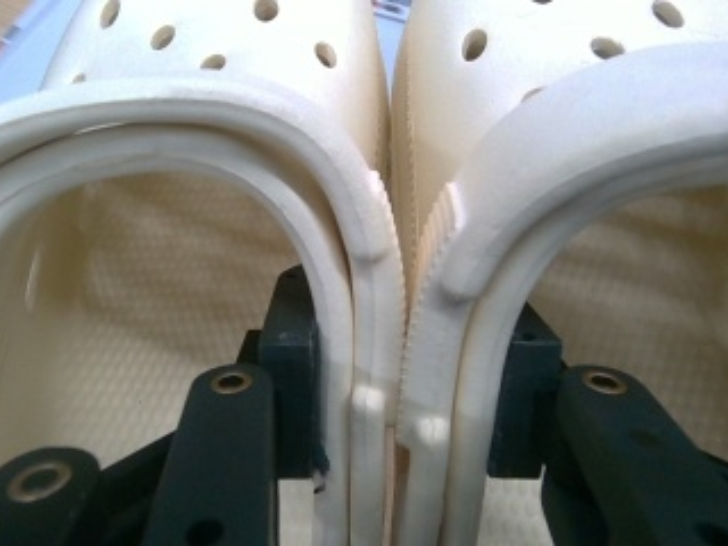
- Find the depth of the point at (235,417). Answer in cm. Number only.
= 6.4
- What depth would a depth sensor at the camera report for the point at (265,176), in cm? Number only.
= 7.4
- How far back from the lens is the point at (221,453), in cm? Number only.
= 5.7
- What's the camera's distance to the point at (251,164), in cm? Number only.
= 7.3
